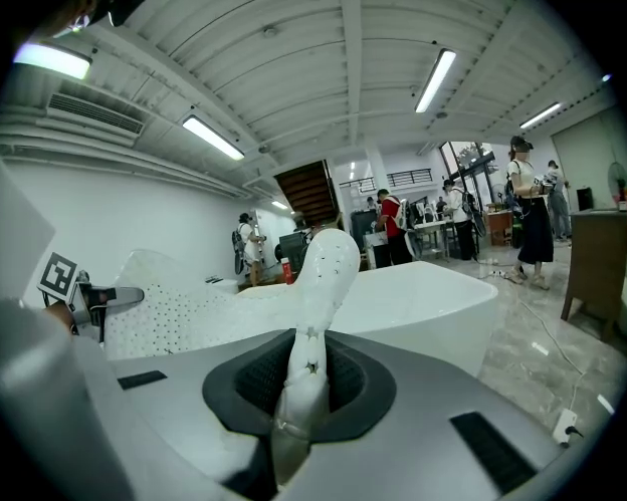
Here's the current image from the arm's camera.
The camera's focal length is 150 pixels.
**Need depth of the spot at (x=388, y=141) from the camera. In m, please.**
It's about 2.667 metres away.

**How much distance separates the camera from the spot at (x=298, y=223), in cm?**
Looks like 420.8 centimetres.

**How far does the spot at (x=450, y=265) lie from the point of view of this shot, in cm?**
Close to 218.6 centimetres.

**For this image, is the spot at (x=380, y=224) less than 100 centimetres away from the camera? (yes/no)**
No.

